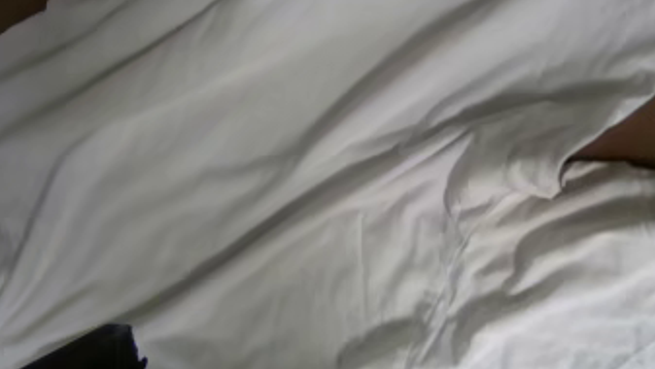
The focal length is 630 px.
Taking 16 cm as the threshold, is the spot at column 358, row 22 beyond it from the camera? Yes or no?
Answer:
Yes
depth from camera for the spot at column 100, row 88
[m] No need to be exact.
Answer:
0.46 m
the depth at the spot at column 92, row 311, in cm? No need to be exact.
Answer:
51 cm
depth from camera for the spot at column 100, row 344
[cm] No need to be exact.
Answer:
9 cm
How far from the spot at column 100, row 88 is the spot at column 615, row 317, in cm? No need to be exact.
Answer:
37 cm
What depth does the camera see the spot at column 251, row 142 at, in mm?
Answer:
422 mm
